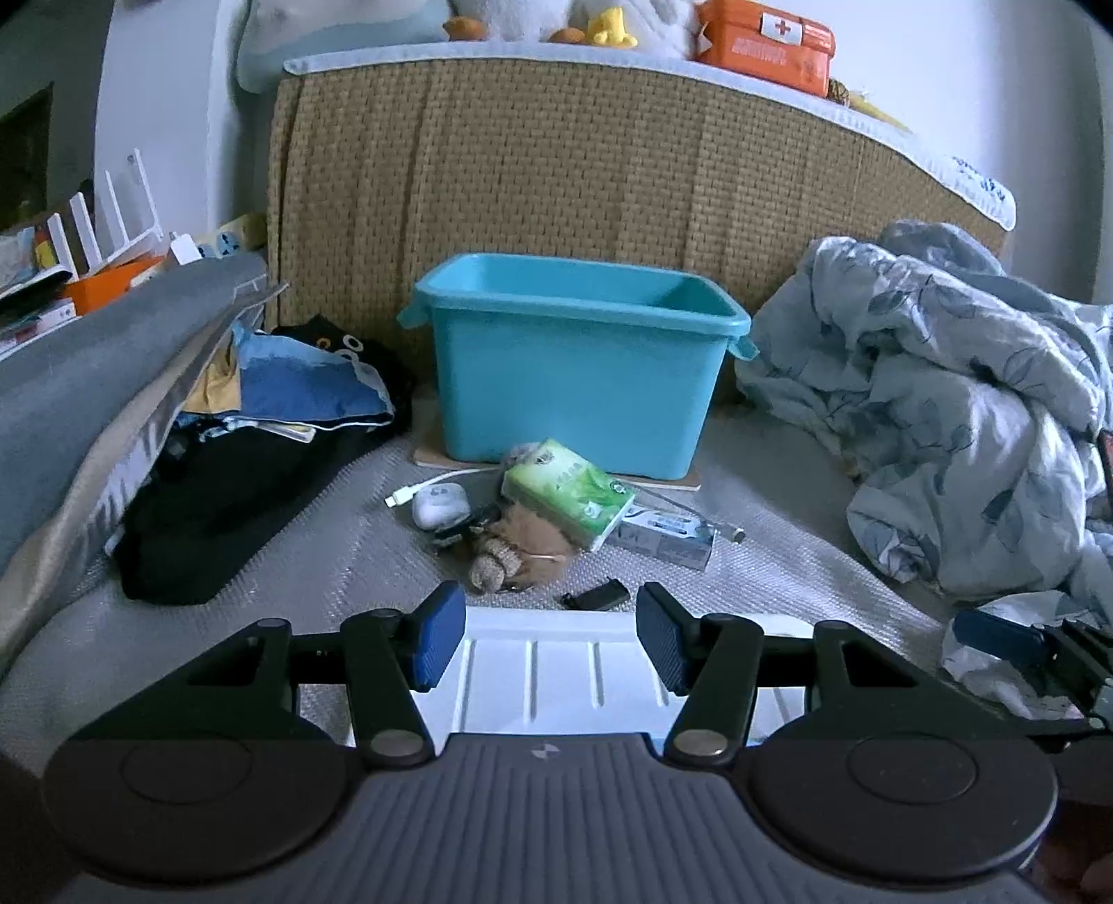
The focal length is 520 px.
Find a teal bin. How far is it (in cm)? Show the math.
Pixel: (577, 362)
Endpoints: (435, 351), (716, 379)
Span in pixels = √((716 - 435)² + (379 - 351)²) = 282 px
Real span ≈ 22.3 cm
Depth = focal length · real span / span in pixels = 520 · 22.3 / 282 = 41.1 cm
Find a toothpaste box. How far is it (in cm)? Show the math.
Pixel: (663, 539)
Endpoints: (655, 557), (669, 513)
Span in pixels = √((669 - 655)² + (557 - 513)²) = 46 px
Real span ≈ 3.3 cm
Depth = focal length · real span / span in pixels = 520 · 3.3 / 46 = 37.3 cm
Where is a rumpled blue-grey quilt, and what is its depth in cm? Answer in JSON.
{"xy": [954, 403], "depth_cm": 32.0}
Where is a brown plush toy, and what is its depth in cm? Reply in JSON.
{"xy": [518, 549], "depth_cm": 31.0}
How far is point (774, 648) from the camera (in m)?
0.092
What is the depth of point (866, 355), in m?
0.435
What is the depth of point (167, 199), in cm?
51.3
